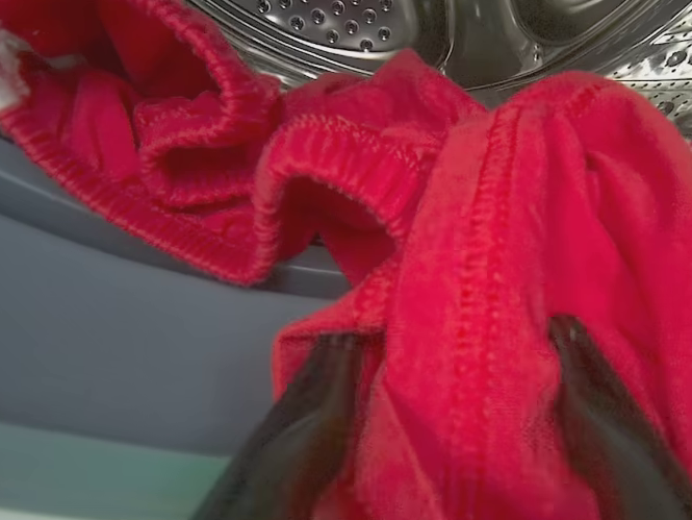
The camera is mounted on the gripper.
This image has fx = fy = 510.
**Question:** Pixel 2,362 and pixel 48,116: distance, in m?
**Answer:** I'd say 0.062 metres.

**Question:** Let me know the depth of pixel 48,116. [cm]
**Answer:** 13.8 centimetres or so.

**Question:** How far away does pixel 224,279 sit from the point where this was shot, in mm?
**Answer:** Approximately 143 millimetres.

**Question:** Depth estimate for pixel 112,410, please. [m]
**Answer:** About 0.114 metres.

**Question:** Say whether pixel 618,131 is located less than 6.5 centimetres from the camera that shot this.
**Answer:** no

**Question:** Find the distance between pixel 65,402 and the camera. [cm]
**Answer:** Its depth is about 11.1 centimetres.

